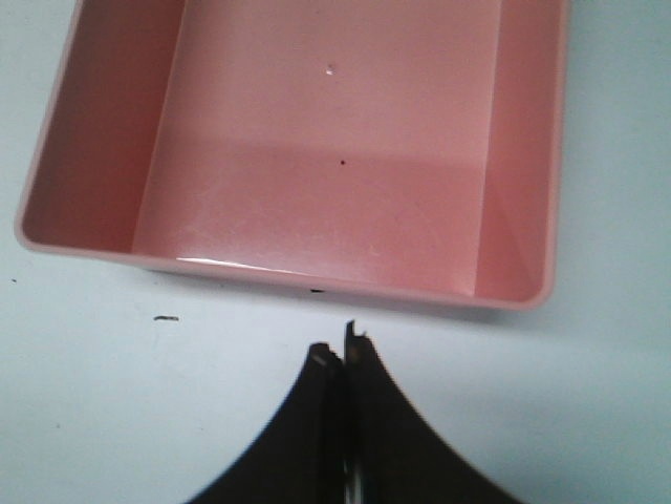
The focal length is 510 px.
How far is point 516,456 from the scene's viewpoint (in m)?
0.30

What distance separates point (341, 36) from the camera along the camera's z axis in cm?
36.4

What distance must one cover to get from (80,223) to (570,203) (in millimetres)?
294

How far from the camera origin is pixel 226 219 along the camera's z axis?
0.34 meters

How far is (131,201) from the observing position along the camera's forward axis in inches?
12.79

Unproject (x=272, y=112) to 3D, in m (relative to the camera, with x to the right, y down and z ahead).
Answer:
(-0.041, -0.086, 0.352)

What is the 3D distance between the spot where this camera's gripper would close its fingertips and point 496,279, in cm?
18.6

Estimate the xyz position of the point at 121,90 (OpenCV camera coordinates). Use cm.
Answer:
(-12.1, -8.5, 29.8)

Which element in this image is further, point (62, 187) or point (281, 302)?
point (281, 302)

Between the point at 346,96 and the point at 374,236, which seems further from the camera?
the point at 346,96

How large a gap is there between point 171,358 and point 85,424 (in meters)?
0.06

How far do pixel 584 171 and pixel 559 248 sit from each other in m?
0.06

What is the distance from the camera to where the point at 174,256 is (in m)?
0.33

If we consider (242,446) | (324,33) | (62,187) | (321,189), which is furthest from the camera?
(324,33)

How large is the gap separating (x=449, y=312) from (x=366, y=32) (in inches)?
7.92

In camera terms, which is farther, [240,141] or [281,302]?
[240,141]

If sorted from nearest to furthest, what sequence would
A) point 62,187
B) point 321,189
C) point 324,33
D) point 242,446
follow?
point 62,187 → point 242,446 → point 321,189 → point 324,33

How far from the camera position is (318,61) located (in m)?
0.36

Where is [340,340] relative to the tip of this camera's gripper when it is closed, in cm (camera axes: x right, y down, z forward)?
(0.2, 3.0, 20.3)

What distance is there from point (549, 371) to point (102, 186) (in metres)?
0.28

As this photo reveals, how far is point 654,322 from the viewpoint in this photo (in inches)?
12.50

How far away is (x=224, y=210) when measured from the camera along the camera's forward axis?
0.34 m

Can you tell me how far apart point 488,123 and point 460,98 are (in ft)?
0.08

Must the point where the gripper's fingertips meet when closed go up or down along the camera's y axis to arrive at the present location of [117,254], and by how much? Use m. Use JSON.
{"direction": "up", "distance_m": 0.025}

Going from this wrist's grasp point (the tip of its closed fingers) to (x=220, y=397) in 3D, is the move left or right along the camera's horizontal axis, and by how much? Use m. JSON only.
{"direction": "left", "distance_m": 0.071}

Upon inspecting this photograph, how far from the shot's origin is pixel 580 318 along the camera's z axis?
319 mm

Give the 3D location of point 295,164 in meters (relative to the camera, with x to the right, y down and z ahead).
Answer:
(-0.025, -0.050, 0.344)
